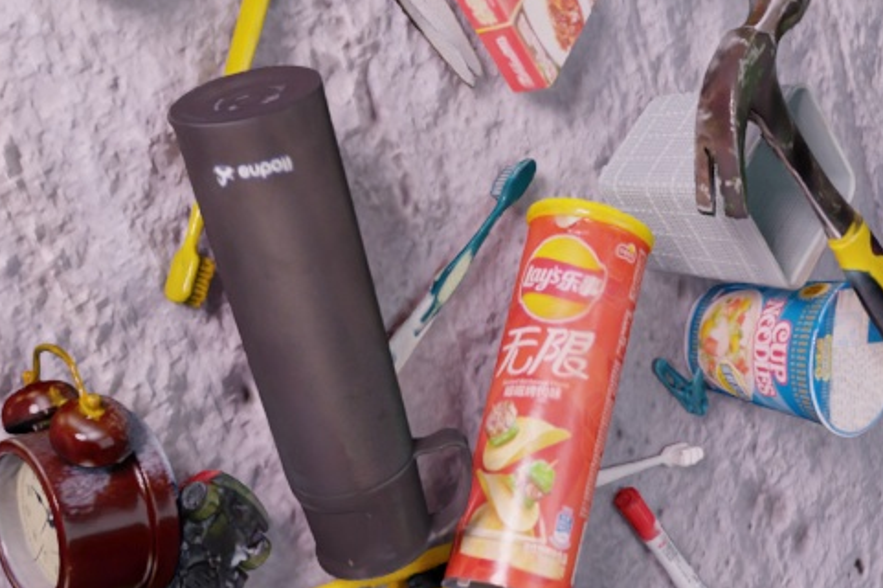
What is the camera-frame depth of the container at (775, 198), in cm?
97.5
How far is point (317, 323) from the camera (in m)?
0.752
